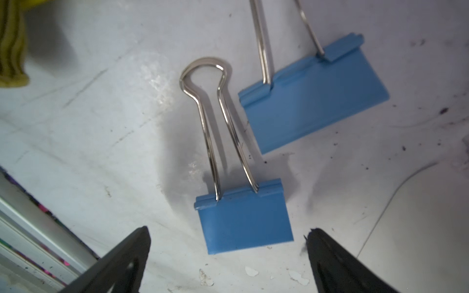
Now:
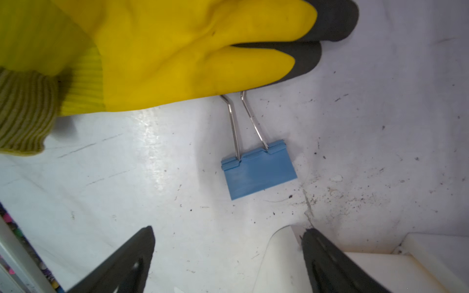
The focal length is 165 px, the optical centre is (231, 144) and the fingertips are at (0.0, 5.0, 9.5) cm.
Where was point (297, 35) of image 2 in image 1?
out of view
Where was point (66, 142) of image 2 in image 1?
[65, 77]
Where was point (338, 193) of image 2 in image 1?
out of view
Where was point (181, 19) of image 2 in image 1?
out of view
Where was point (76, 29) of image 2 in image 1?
out of view
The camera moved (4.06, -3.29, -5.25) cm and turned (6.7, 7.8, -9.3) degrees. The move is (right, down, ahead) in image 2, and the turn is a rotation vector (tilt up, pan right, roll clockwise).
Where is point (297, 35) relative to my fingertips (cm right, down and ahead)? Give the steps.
Same point in image 1: out of view, so can't triangulate
Estimated depth ~ 7.9 cm
Right of the camera ~ 3.2 cm
Down from the camera ~ -4.9 cm
Offset = (right, down, depth) - fingertips = (3.2, -4.9, 7.9) - (0.0, 5.0, 9.5) = (3.2, -9.9, -1.6) cm
Between the fingers? no
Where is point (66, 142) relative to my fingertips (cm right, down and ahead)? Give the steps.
Same point in image 1: (65, 77)
Lens distortion: small
Without the rotation = (65, 77) rotated by (-6.7, -7.8, 9.3) degrees = (38, 60)
Disparity in y = 60 - 142 = -82 px
Pixels from centre = 60 - 144 = -84 px
Depth = (focal length * move down - pixels from centre * move ahead) / disparity = (165 * (-3.29) - (-84) * (-5.25)) / (-82) = (-542.85 - 441) / (-82) = -983.85 / (-82) = 12.0 cm
Right of the camera = (x - centre x) * depth / focal length = (66 - 231) * 12.0 / 165 = -12.0 cm
Down from the camera = (y - centre y) * depth / focal length = (142 - 144) * 12.0 / 165 = -0.1 cm
Offset = (right, down, depth) - fingertips = (-12.0, -0.1, 12.0) - (0.0, 5.0, 9.5) = (-12.0, -5.1, 2.5) cm
Between the fingers? no
